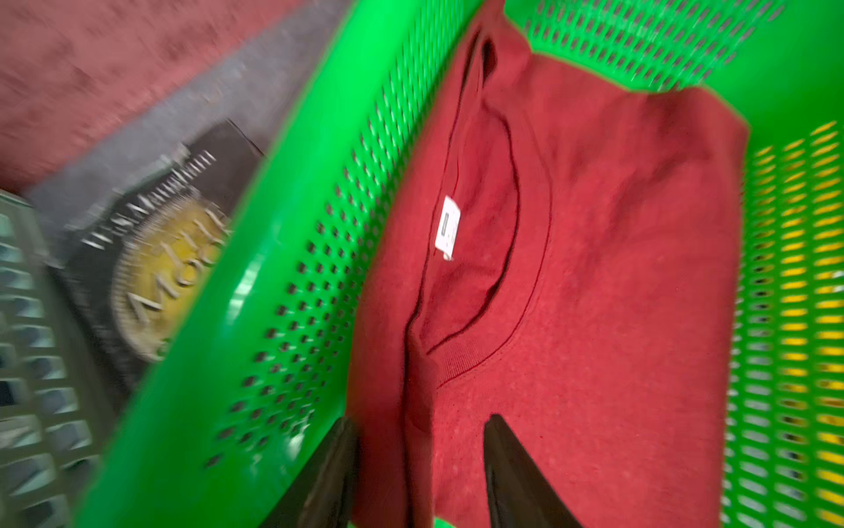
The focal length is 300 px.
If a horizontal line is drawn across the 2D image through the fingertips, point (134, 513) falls below it.
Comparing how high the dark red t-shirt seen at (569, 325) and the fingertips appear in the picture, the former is higher.
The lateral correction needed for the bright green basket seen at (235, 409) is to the left.
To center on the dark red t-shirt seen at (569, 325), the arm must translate right.
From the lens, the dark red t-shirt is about 16 cm away.
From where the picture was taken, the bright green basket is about 9 cm away.
